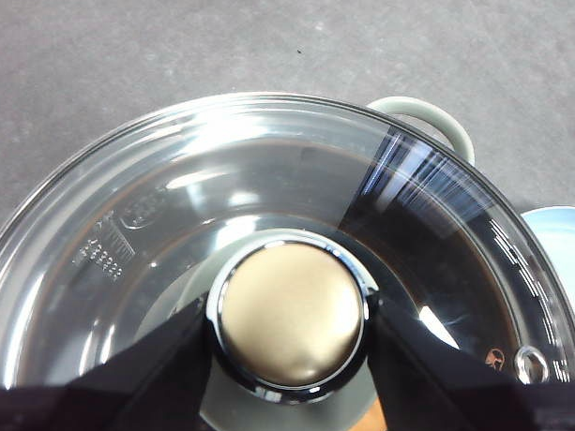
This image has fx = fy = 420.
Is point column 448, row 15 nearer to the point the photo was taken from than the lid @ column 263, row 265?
nope
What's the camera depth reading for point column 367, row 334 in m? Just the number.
0.115
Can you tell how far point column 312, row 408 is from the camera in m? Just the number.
0.126
